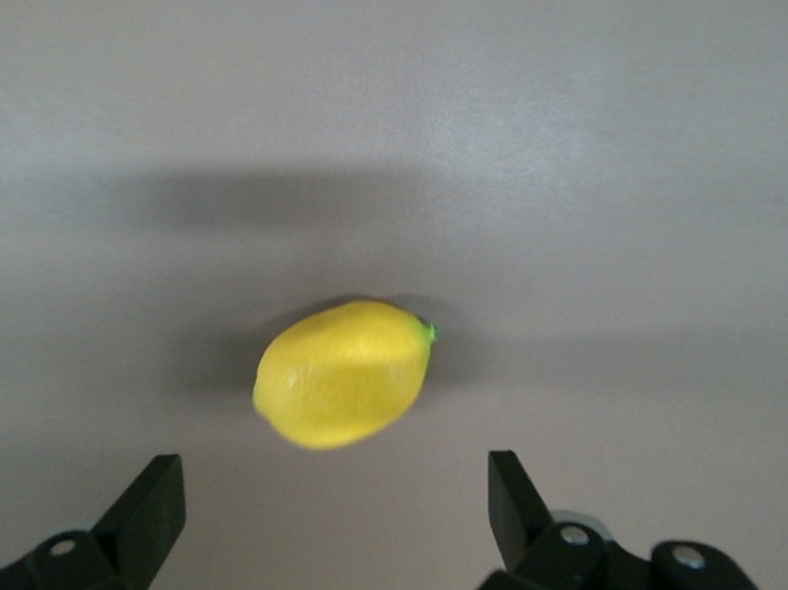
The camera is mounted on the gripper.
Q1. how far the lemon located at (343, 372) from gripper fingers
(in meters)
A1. That's about 0.073m.

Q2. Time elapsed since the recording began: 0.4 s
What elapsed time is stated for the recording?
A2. 0.4 s

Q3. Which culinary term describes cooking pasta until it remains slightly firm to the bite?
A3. Al dente

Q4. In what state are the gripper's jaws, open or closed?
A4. The gripper's jaws are open.

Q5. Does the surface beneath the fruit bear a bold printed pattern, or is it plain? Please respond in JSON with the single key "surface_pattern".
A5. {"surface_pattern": "plain"}

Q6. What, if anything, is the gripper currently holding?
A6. Nothing

